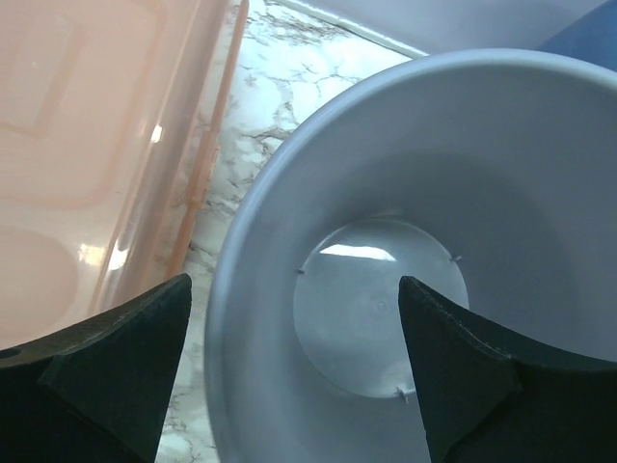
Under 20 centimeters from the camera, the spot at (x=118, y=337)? Yes.
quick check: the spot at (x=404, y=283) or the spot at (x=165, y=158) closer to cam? The spot at (x=404, y=283).
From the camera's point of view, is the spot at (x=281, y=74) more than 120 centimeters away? No.
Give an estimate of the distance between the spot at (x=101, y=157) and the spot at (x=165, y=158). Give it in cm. 3.8 centimeters.
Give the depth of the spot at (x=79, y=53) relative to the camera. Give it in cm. 24.7 centimeters.
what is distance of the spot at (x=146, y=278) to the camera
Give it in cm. 25.7 centimeters.
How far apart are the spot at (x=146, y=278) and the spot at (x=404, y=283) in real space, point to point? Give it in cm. 18.8 centimeters.
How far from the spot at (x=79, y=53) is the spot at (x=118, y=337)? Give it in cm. 23.7 centimeters.
